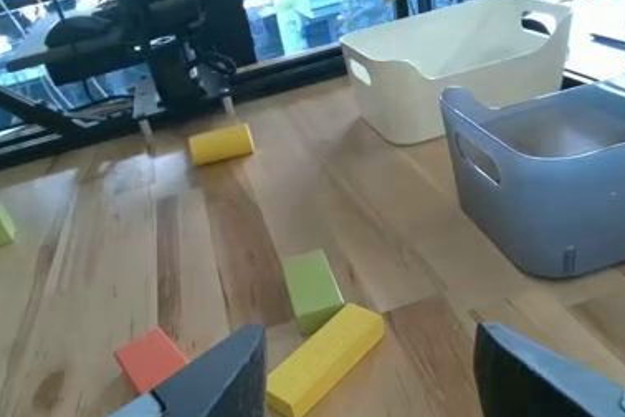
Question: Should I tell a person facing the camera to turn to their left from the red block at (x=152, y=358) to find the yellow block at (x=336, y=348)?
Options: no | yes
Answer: yes

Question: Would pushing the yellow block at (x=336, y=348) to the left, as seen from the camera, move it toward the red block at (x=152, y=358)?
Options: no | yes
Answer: yes

